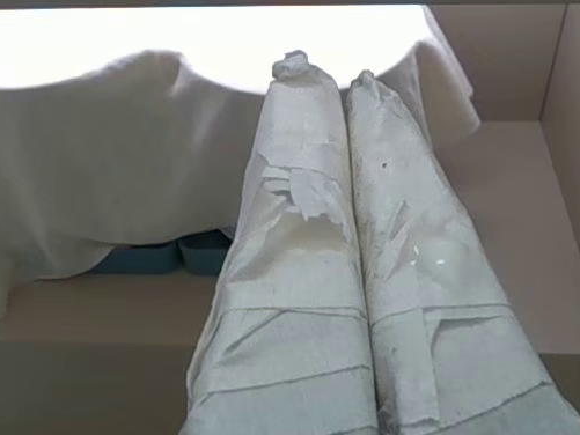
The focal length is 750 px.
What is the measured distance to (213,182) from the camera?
704 mm

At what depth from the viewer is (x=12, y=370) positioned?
2.679ft

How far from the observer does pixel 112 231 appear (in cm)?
76.3

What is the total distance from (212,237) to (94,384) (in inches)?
8.22

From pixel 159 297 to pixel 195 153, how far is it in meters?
0.195

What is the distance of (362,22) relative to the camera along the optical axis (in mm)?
686

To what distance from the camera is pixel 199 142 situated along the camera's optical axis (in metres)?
0.676

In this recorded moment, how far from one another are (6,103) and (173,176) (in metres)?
0.165

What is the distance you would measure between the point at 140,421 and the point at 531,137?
589 mm

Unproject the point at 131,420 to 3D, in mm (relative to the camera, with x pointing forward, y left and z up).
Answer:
(889, 185, -233)

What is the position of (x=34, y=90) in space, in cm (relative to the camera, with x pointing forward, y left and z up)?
(66.3, 23.1, 11.5)

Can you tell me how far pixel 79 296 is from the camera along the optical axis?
80.6 centimetres

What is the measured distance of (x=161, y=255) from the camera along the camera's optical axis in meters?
0.804

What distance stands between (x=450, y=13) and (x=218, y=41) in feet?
1.089

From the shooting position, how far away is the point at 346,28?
0.681 meters

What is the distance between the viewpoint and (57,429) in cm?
91.1

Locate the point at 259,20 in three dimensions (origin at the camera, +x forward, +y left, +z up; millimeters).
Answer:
(685, 29, 184)
